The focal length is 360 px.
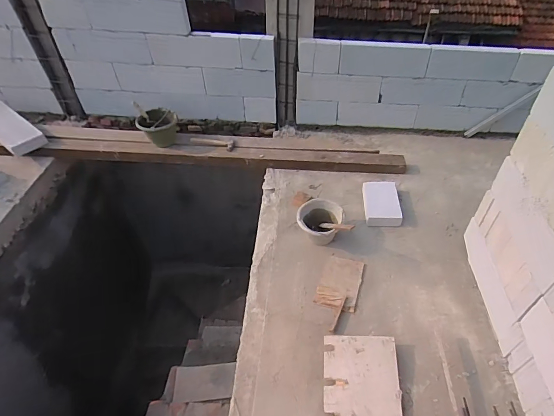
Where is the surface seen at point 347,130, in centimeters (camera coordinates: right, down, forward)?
(57.7, -61.1, 280.0)

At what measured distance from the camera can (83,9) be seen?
2.317m

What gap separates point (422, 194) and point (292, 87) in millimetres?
1196

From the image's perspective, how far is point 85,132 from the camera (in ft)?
8.386

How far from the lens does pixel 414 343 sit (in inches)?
57.53

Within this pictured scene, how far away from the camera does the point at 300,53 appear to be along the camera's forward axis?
2423mm

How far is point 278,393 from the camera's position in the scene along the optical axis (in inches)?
54.84

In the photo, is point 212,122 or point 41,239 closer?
point 41,239

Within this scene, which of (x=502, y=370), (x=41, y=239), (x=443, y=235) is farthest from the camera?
(x=41, y=239)

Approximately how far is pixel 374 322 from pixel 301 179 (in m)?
1.038

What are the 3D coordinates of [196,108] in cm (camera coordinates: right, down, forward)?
(-56.2, -72.1, 273.1)

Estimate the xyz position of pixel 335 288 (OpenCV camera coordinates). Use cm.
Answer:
(29.9, 40.2, 172.6)

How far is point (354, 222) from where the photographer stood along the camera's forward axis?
2.087 metres

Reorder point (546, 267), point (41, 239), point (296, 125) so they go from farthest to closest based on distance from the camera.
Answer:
point (296, 125) → point (41, 239) → point (546, 267)

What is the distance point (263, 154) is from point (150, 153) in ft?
2.437

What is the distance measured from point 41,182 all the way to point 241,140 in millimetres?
1222

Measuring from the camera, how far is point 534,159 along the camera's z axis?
1337mm

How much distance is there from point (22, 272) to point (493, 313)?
2.575m

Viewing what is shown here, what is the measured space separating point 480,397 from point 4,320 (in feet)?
8.040

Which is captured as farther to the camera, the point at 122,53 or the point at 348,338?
the point at 122,53

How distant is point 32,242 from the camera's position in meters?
2.354

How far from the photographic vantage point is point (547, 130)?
126.3cm

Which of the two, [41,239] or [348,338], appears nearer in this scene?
[348,338]
